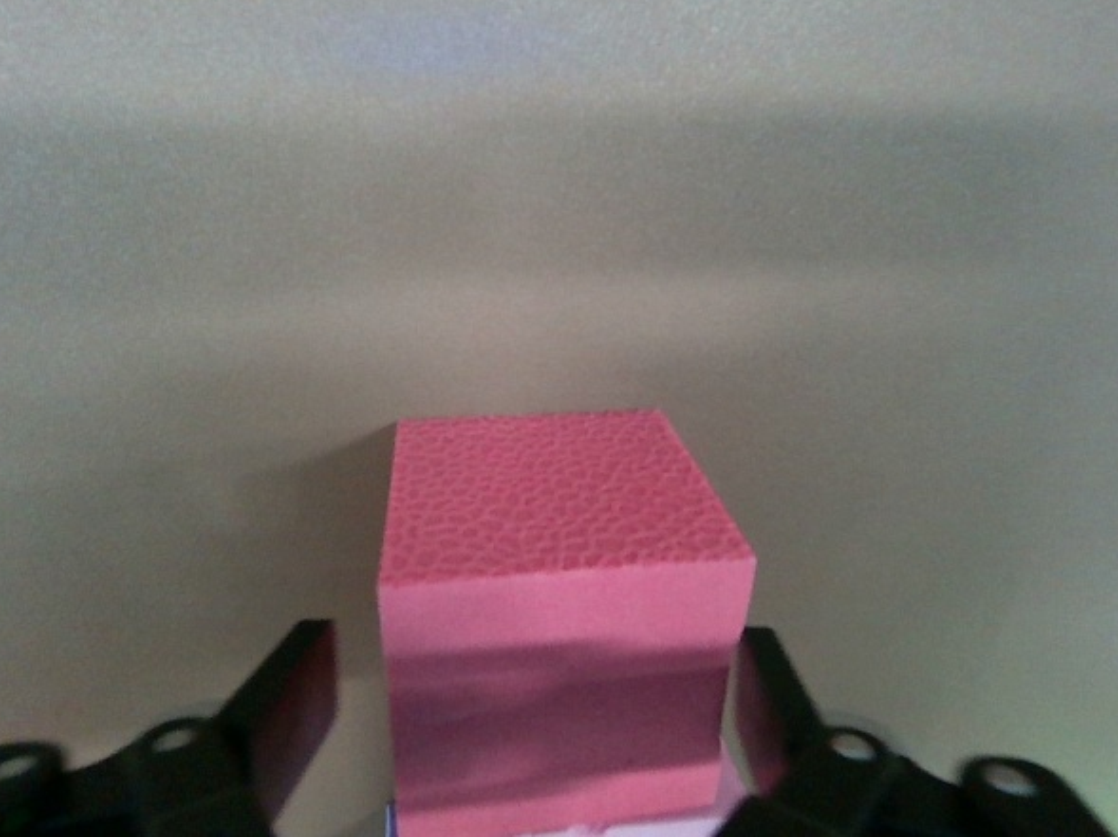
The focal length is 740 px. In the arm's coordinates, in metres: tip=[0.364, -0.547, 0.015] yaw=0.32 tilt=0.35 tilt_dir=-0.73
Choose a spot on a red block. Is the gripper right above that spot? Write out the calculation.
Red block: at (566, 572)
Spot straight below the gripper: (536, 667)
Gap right in the image ≈ 0.003 m
Gap up in the image ≈ 0.050 m
Image right, in the arm's axes = (cos(yaw), sin(yaw)) = (cos(0.32), sin(0.32)) = (0.949, 0.315)
Image up, in the arm's axes = (-sin(yaw), cos(yaw)) = (-0.315, 0.949)
Move = gap right · image right + gap up · image up = 0.003 · (0.949, 0.315) + 0.050 · (-0.315, 0.949) = (-0.013, 0.048) m
Target = tip + move = (0.364, -0.547) + (-0.013, 0.048) = (0.351, -0.499) m
Distance to move = √((-0.013)² + 0.048²) = 0.050 m
Lined up (within 0.02 m)? 0.050 ≥ 0.02, so no
